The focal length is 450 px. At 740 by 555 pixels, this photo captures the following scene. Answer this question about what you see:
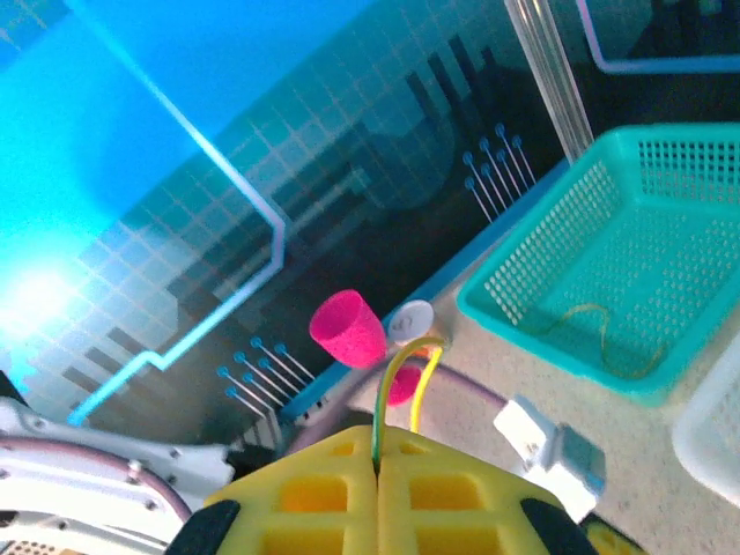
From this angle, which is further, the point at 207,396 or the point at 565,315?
the point at 207,396

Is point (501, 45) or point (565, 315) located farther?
point (501, 45)

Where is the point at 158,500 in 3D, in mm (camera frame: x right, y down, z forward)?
(-136, 140, 288)

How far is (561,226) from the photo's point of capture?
24.31 inches

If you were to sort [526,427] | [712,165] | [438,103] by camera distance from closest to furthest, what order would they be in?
[526,427]
[712,165]
[438,103]

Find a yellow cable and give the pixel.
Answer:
(422, 391)

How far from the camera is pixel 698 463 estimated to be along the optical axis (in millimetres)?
320

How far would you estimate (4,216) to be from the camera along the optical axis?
1.798 feet

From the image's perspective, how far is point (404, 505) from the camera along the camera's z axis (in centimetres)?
6.3

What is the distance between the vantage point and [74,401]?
66.9 cm

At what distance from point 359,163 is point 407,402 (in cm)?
36.2

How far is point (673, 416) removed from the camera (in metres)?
0.443

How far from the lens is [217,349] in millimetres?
722

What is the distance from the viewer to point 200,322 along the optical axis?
69.4cm

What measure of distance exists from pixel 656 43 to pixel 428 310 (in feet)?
1.497

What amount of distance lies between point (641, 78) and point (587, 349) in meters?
0.398

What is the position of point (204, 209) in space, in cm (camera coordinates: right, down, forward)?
(-23.5, -10.1, 63.2)

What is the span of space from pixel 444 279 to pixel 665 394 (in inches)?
16.47
